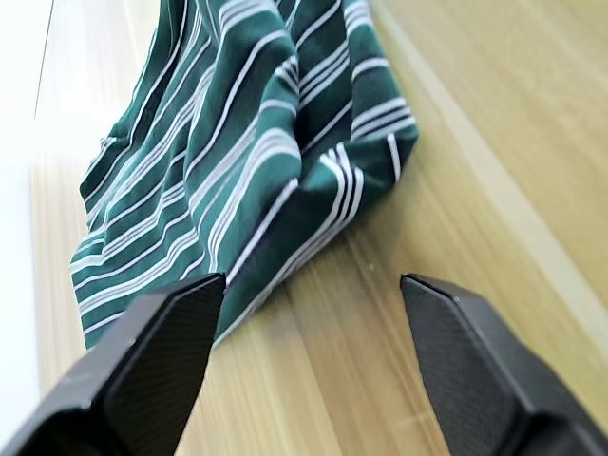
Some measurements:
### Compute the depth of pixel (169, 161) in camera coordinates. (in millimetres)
roughly 196 mm

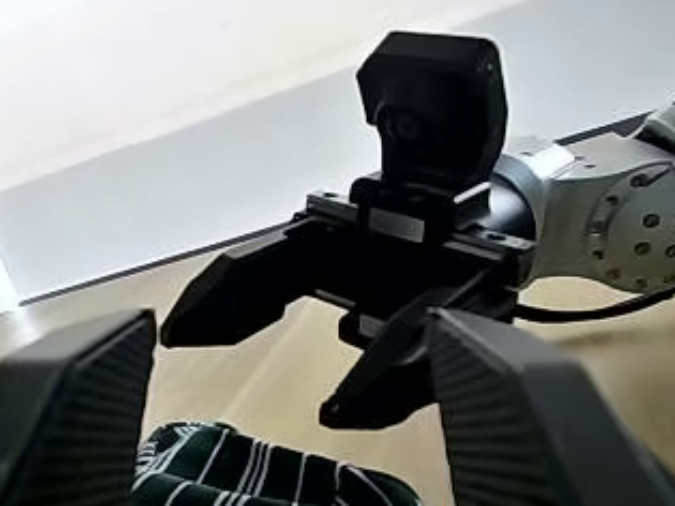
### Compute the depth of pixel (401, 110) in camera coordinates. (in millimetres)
roughly 225 mm

